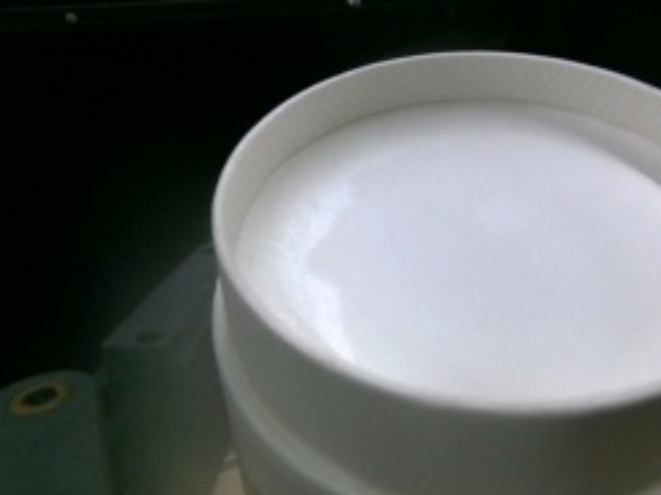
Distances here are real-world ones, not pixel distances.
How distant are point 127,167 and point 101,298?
0.28m

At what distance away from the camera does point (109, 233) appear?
3.787 feet

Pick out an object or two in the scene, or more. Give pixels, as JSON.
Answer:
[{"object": "cup", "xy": [501, 259]}]

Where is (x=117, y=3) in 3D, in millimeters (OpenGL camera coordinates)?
(-360, 418, -1023)

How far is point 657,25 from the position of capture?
3.290 ft

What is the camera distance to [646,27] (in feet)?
3.30

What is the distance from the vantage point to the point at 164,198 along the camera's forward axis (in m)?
1.16

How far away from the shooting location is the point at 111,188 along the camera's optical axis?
1123 mm

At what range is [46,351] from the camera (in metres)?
1.22

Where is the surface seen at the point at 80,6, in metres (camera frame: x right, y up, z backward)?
(-0.412, 0.403, -1.006)

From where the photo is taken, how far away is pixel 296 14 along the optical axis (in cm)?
111.4

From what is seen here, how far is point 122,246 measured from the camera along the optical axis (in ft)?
3.85
